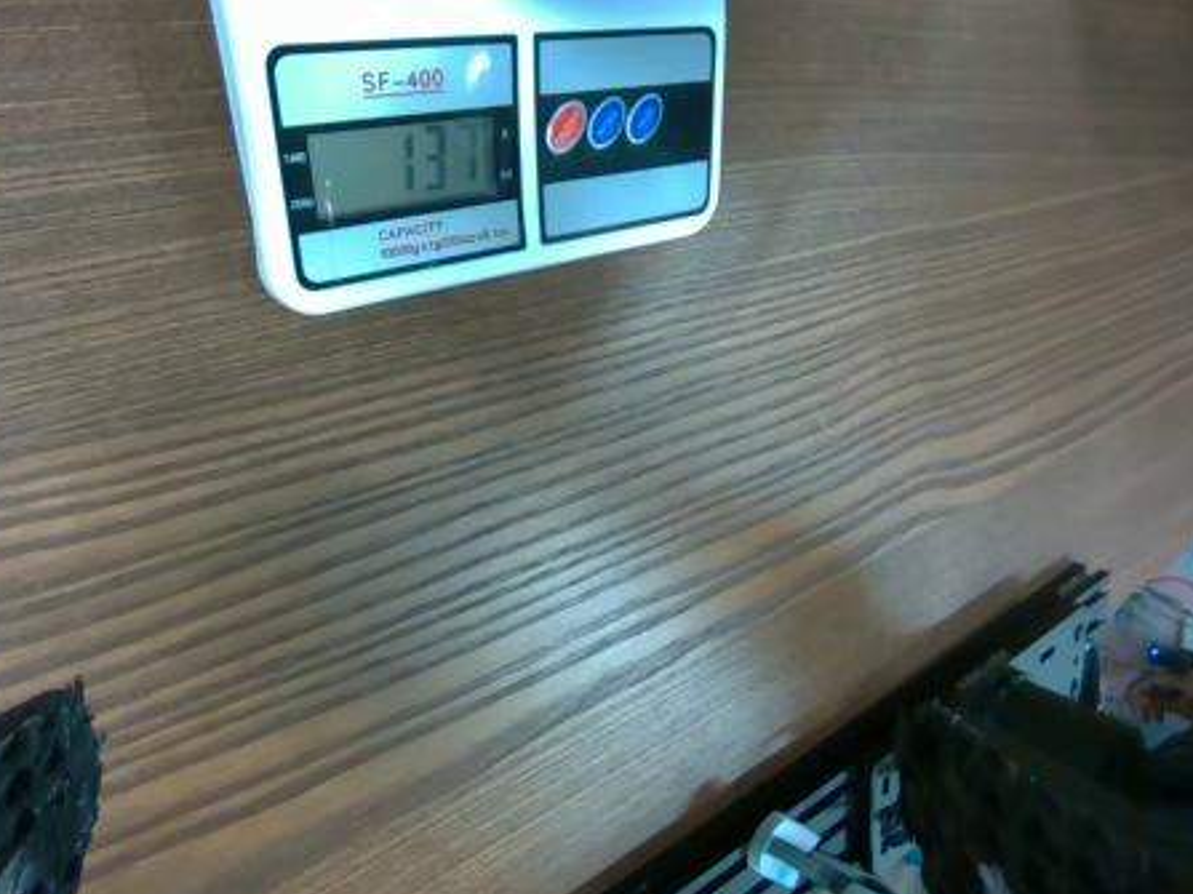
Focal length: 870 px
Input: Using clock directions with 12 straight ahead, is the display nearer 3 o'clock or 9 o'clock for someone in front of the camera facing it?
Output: 3 o'clock
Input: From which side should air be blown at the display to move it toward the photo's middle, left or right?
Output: left
